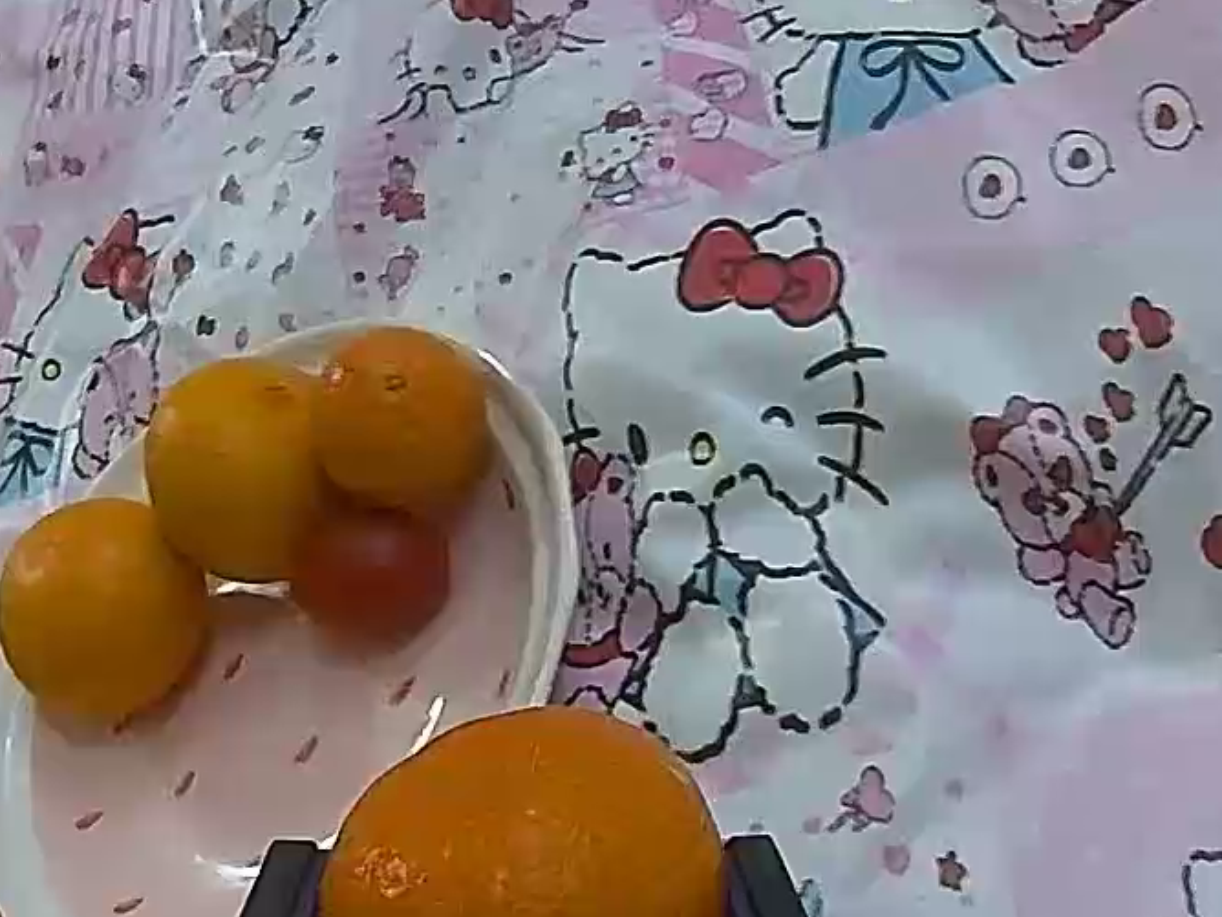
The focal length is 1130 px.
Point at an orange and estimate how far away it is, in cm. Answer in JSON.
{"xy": [522, 916], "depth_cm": 9.9}
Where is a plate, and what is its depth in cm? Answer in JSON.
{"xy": [125, 841], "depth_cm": 29.5}
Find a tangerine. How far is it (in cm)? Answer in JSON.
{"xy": [105, 610], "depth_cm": 28.6}
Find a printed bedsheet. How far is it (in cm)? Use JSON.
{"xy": [1202, 97], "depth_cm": 19.8}
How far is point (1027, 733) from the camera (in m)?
0.198
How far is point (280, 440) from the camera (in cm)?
27.9
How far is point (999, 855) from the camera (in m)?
0.187
